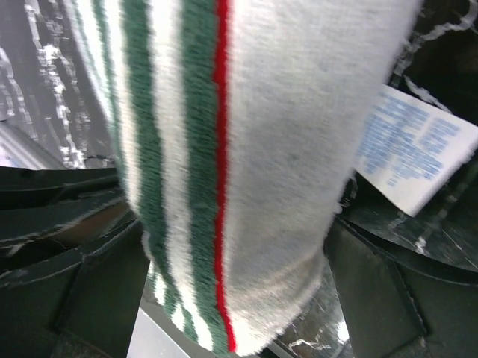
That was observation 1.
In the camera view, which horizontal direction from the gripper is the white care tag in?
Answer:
right
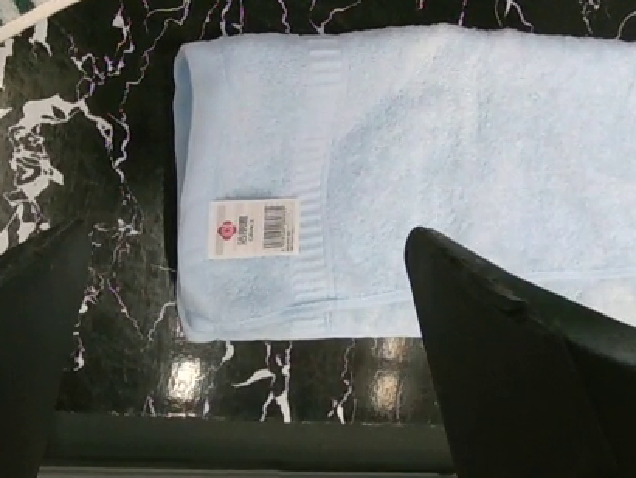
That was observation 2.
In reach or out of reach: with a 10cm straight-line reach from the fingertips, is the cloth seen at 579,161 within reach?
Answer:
no
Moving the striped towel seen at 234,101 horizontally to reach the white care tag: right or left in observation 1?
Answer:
right
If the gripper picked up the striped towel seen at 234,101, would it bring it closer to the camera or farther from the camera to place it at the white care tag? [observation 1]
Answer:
farther
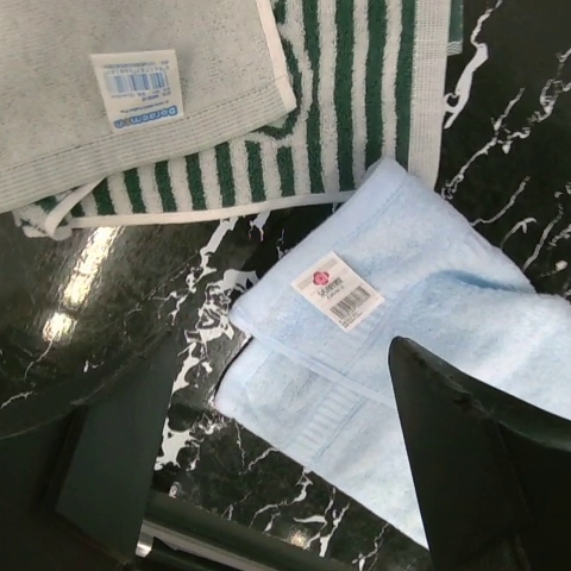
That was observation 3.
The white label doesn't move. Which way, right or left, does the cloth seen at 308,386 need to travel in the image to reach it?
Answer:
left
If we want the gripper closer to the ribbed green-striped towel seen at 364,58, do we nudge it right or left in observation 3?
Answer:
right
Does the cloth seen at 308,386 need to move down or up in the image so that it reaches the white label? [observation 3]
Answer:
up
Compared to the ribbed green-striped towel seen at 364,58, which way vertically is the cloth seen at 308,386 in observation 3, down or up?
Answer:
down
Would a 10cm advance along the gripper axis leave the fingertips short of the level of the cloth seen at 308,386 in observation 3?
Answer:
no
